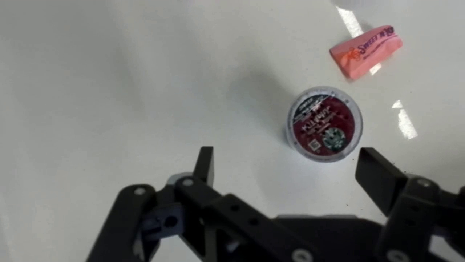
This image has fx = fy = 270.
<question>Could you tell me the width of the pink packet (cm)? Tell me briefly.</question>
<answer>It measures about 2.8 cm.</answer>
<question>Could you tell me the width of the red-lidded coffee pod (cm)? Tell me briefly.</question>
<answer>I'd estimate 4.9 cm.</answer>
<question>At what distance from the camera does the pink packet appear (cm)? Tell me briefly.</question>
<answer>The depth is 22.0 cm.</answer>
